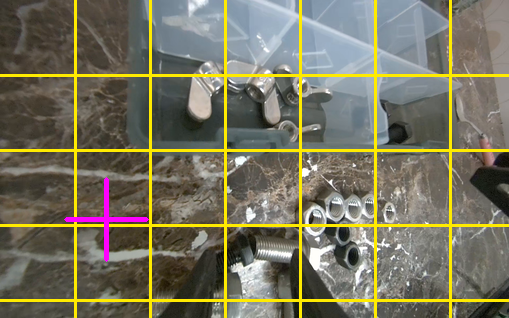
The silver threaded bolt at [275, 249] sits 126mm from the camera.
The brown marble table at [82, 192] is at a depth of 98mm.
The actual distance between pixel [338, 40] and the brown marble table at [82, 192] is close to 171mm.
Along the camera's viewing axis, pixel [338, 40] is 111mm out.
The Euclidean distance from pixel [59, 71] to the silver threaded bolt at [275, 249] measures 163mm.
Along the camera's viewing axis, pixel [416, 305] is 218mm out.
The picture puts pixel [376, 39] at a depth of 127mm.
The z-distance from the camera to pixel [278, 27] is 99mm.
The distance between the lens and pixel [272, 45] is 113mm.
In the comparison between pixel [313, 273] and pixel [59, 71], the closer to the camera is pixel [313, 273].
